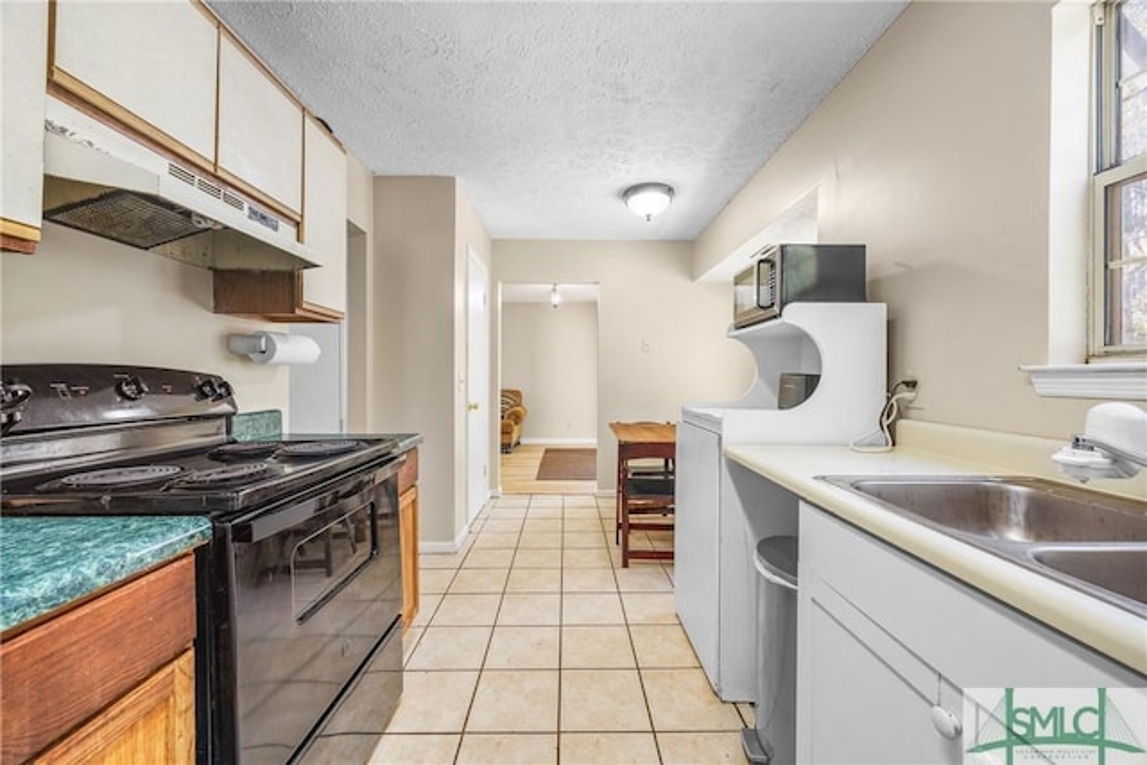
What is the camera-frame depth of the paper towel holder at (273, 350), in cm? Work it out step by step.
Opposite edges: (226, 347), (321, 349)
Physical size across the line of sight ≈ 35.7 cm
Size in pixels = √((321 - 226)² + (349 - 347)²) = 95 px
Focal length ≈ 470 px
Depth = focal length · physical size / size in pixels = 470 · 35.7 / 95 = 176.6 cm
